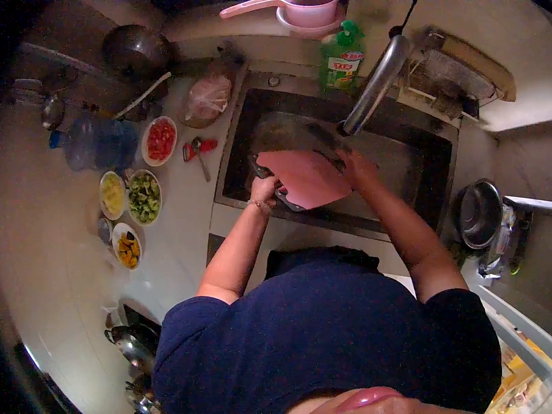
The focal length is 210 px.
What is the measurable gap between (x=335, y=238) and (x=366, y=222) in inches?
4.64

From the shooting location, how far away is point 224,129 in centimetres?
62.2

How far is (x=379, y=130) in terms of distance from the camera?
60.1 centimetres

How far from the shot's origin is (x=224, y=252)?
0.400 m

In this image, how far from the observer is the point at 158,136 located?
0.627 meters

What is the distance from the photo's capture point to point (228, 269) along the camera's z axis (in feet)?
1.248

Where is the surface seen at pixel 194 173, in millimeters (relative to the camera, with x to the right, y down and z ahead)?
(-267, -108, 654)

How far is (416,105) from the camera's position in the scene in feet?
1.376

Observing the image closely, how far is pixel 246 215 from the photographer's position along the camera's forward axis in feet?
1.419

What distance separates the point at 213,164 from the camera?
2.097ft

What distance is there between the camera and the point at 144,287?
72.3 cm

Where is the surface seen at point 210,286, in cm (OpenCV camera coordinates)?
(-12.4, 14.3, 36.2)

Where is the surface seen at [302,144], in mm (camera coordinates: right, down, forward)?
(93, -226, 748)
